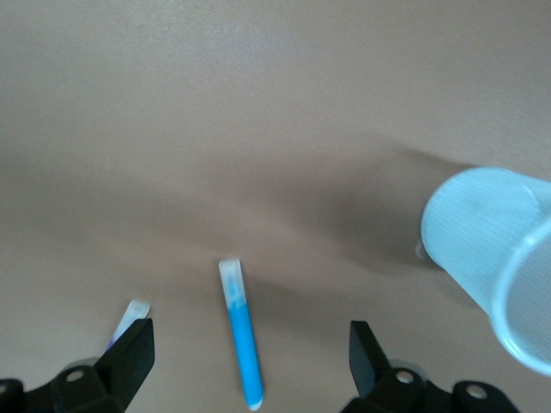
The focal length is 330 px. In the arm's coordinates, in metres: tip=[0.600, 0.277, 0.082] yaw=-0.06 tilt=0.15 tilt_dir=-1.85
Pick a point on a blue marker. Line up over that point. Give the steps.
Blue marker: pixel (230, 267)
Where the gripper would land: (265, 262)
Error right in the picture ≈ -0.025 m
Error up in the picture ≈ -0.002 m
Picture right, in the arm's axes = (cos(yaw), sin(yaw)) = (cos(-0.06), sin(-0.06)) = (0.998, -0.060)
Picture up, in the arm's axes = (-sin(yaw), cos(yaw)) = (0.060, 0.998)
Move = error right × picture right + error up × picture up = -0.025 × (0.998, -0.060) + (-0.002) × (0.060, 0.998) = (-0.025, 0.000) m
New position = tip + move = (0.600, 0.277) + (-0.025, 0.000) = (0.575, 0.277) m
Length of the move = √((-0.025)² + 0.000²) = 0.025 m
Lined up before the move (within 0.02 m)? 0.025 ≥ 0.02, so no
